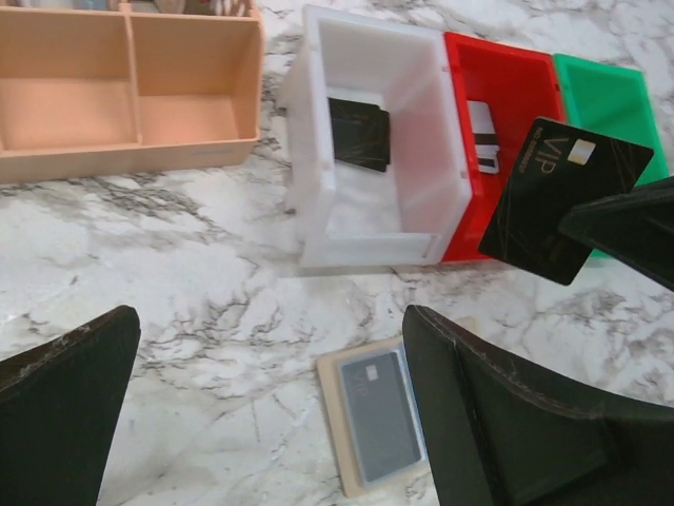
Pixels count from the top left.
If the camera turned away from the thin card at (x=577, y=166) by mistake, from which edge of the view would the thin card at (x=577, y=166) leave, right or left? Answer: right
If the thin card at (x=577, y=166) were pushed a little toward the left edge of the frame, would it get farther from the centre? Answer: no
